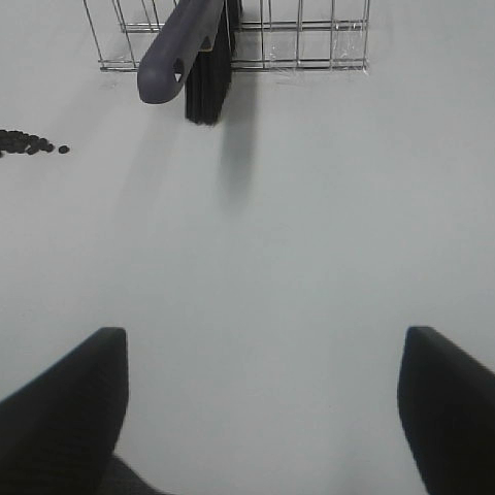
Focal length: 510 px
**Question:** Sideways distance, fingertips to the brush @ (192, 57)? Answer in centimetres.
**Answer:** left 4.7 centimetres

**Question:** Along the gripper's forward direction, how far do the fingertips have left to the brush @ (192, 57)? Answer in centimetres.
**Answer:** 30.8 centimetres

